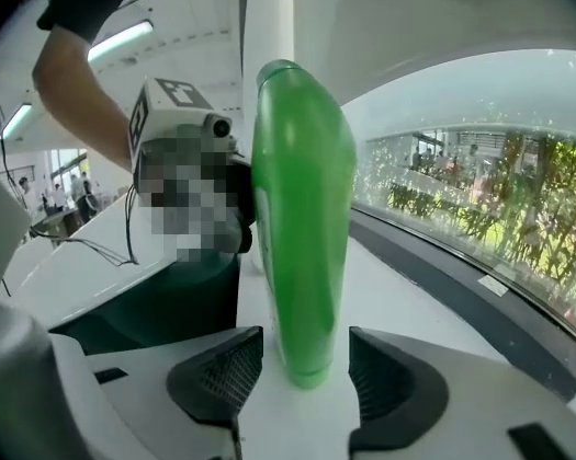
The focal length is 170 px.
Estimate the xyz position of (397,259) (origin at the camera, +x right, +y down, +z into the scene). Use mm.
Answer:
(196, 49, 258)

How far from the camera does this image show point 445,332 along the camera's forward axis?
0.12 m

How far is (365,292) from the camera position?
21.7cm

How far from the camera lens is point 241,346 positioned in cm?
8.0

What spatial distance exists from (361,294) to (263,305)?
14.2 centimetres

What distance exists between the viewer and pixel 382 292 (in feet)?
0.69

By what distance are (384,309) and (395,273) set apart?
0.314ft

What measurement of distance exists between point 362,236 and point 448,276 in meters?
0.21

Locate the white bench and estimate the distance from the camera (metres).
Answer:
[408,292], 0.201 metres

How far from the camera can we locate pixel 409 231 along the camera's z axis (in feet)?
1.01

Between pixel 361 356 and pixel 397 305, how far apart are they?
152mm

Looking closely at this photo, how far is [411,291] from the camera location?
0.20 m

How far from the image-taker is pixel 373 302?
197mm

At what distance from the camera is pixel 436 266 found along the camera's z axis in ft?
0.61

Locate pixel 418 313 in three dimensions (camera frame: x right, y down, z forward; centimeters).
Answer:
(17.0, 10.7, 16.3)
